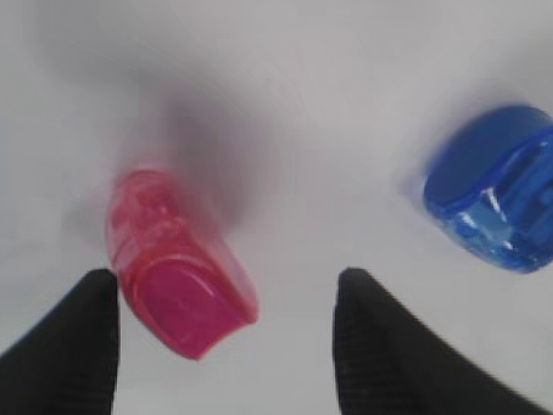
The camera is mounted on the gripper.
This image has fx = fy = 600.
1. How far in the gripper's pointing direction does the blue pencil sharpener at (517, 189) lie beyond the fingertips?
3.3 cm
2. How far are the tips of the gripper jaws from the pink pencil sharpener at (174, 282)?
1.5 cm
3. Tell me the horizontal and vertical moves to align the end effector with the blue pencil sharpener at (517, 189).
right by 7.0 cm and up by 1.3 cm
